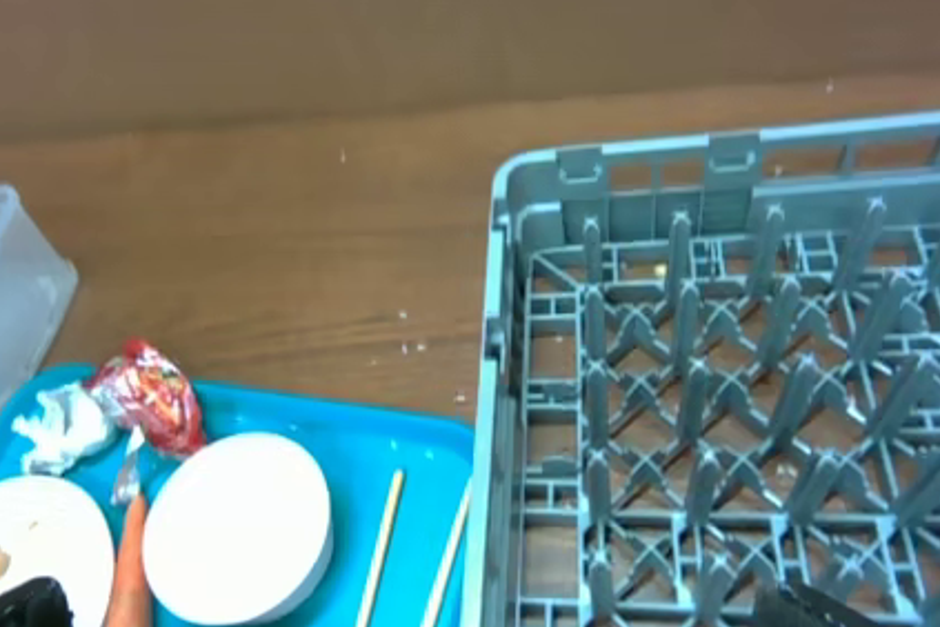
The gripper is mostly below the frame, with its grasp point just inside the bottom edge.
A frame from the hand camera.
1. How far should the hand move laterally to line up with the plate @ (238, 516), in centimeters? Use a full sentence.
Taken left-right from the claw, the plate @ (238, 516) is located 11.0 cm to the left.
2. How far should the hand move laterally to line up with the teal tray @ (367, 443), in centimeters? Use a full sentence.
Taken left-right from the claw, the teal tray @ (367, 443) is located 3.4 cm to the left.
3. How far should the hand move laterally to line up with the dish rack @ (807, 370), in centimeters? Use a full sentence.
Taken left-right from the claw, the dish rack @ (807, 370) is located 19.6 cm to the right.
4. How far forward is the plate @ (238, 516), measured from the fingertips along where the gripper points, in centimeters? Use a full sentence.
The axial distance from the jaws to the plate @ (238, 516) is 29.0 cm.
5. Still short of the dish rack @ (807, 370) after the jaws advance 16 cm straight ahead? Yes or no?
yes
